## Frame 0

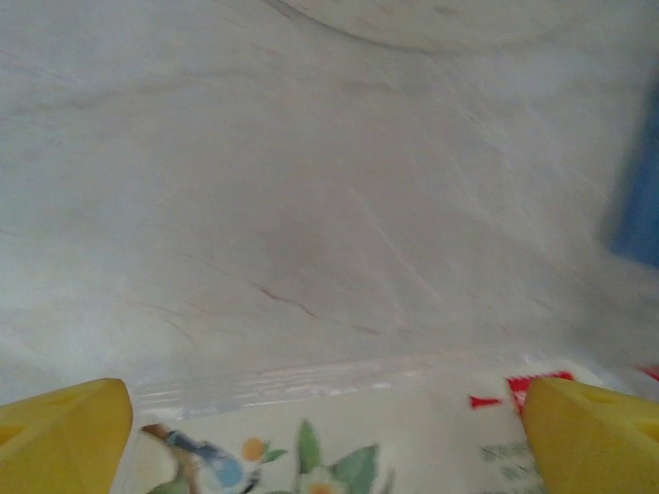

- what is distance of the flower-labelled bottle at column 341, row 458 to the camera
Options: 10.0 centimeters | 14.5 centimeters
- 14.5 centimeters
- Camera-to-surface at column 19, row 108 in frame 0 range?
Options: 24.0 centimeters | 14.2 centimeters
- 14.2 centimeters
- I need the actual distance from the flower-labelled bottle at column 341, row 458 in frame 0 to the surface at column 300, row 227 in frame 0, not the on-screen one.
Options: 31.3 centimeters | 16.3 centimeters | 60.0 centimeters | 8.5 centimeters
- 8.5 centimeters
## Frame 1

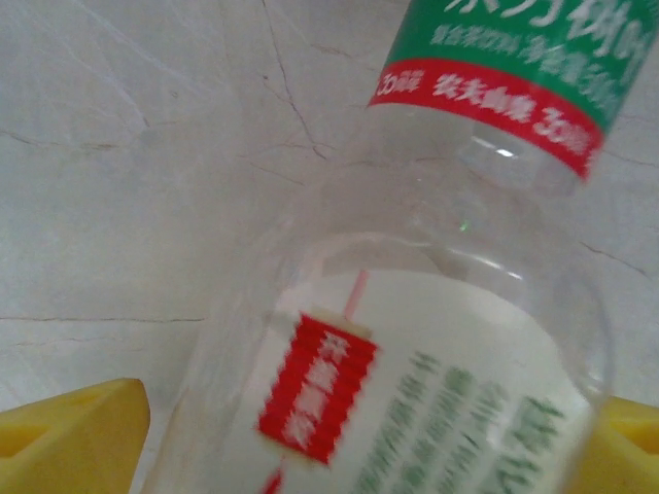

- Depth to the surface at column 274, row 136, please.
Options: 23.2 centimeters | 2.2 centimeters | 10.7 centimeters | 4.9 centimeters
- 10.7 centimeters
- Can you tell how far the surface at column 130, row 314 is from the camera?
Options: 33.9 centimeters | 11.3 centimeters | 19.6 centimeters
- 11.3 centimeters
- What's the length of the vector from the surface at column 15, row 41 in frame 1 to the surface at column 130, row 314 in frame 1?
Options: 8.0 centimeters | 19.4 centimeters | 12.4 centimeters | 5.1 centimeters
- 8.0 centimeters
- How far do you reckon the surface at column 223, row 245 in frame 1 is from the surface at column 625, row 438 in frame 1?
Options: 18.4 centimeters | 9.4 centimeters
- 9.4 centimeters
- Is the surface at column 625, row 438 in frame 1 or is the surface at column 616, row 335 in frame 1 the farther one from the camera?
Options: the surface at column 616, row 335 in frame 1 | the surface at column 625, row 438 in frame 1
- the surface at column 616, row 335 in frame 1
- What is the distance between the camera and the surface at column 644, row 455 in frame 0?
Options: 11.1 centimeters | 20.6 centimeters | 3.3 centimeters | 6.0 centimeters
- 6.0 centimeters
